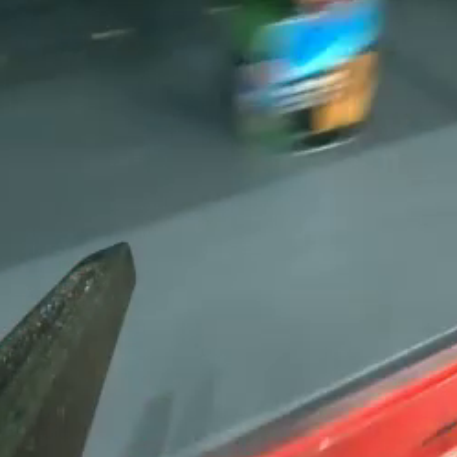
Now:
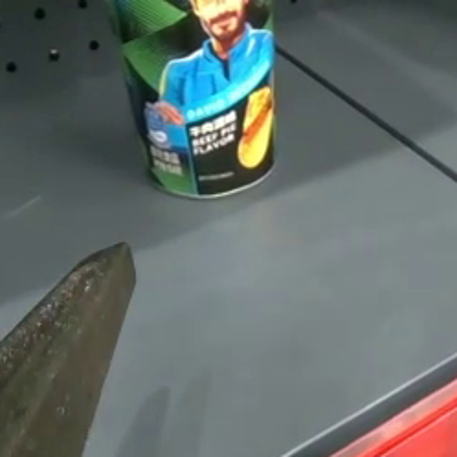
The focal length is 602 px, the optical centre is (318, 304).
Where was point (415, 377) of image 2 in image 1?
out of view
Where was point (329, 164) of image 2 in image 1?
[402, 131]
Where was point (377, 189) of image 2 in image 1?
[447, 155]
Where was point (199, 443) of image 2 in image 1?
[288, 360]
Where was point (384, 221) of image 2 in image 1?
[454, 183]
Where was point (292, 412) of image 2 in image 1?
[372, 339]
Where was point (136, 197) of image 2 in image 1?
[225, 152]
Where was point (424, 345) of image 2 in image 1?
out of view
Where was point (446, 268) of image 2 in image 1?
out of view
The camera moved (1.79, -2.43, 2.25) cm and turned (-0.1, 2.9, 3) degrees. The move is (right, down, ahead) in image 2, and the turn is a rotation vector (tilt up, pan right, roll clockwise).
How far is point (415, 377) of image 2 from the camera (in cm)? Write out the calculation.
Same point in image 1: out of view, so can't triangulate
Depth ≈ 21.3 cm
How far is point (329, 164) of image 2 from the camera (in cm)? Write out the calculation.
Same point in image 1: (402, 131)
Lens distortion: small
Corrected for the turn = (402, 131) rotated by (0.1, -2.9, -3) degrees = (362, 127)
Disparity in y = 127 − 164 = -37 px
Pixels from centre = 127 − 304 = -177 px
Depth = (focal length × move down − pixels from centre × move ahead) / disparity = (602 × (-2.43) − (-177) × 2.25) / (-37) = (-1462.86 − (-398.25)) / (-37) = -1064.61 / (-37) = 28.8 cm
